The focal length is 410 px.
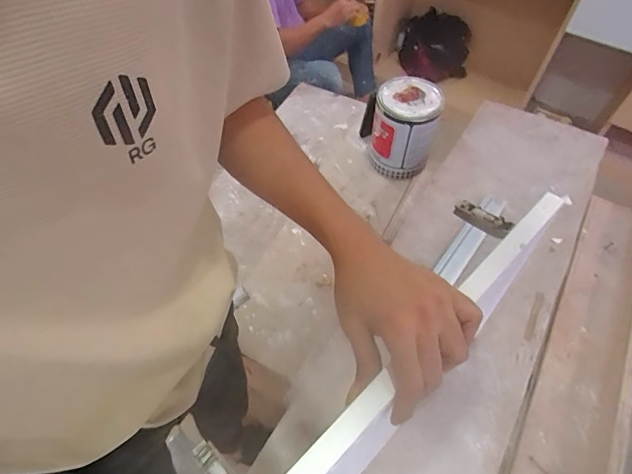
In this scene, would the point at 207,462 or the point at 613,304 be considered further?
the point at 613,304

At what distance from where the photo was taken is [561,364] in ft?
2.288

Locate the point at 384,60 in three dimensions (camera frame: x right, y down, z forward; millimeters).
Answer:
(400, -1038, 2415)

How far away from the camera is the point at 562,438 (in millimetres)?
631

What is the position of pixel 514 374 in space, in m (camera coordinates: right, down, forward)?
(0.329, 0.228, 0.681)

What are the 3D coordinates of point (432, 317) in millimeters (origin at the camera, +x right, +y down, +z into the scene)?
(93, 64, 327)

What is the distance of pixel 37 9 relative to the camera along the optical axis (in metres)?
0.194

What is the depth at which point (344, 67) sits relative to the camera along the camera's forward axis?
7.128ft

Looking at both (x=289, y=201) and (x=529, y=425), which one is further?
(x=529, y=425)

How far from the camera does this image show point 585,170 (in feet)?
3.104

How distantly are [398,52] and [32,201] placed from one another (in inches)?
101.23

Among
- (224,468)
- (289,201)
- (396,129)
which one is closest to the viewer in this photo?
(224,468)

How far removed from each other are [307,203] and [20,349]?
0.822ft

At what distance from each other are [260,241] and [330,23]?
3.739 feet

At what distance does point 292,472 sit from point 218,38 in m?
0.331

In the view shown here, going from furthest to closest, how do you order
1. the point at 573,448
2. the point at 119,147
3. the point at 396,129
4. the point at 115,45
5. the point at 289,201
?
the point at 396,129 → the point at 573,448 → the point at 289,201 → the point at 119,147 → the point at 115,45

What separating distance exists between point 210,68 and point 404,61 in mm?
2413

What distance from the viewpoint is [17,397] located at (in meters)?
0.277

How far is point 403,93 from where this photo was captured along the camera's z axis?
1027 mm

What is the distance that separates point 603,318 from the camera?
0.728m

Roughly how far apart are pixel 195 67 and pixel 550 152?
3.177ft

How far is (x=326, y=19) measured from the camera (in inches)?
67.11

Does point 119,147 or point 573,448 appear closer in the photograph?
point 119,147
